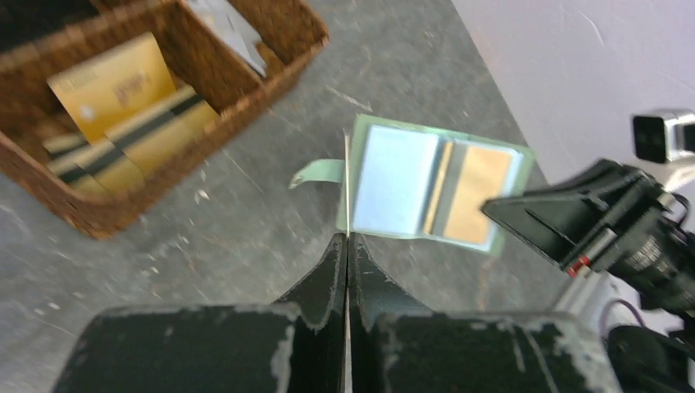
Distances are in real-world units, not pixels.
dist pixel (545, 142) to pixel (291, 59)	52.5 cm.
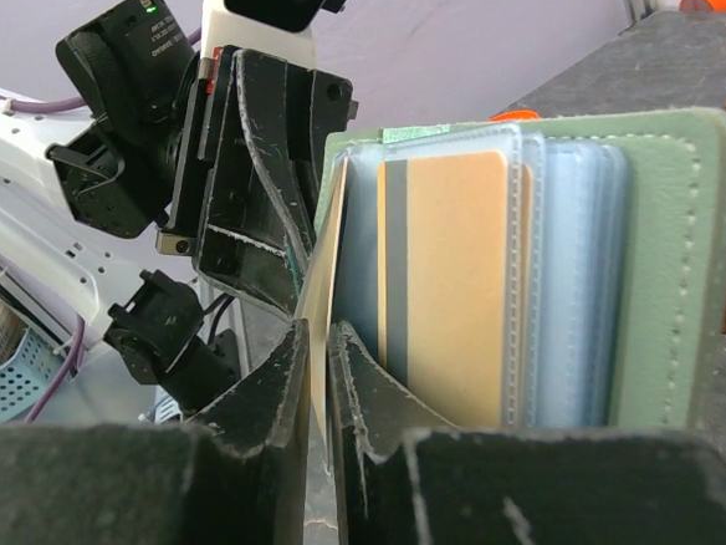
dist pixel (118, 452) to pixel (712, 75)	70.9 cm.
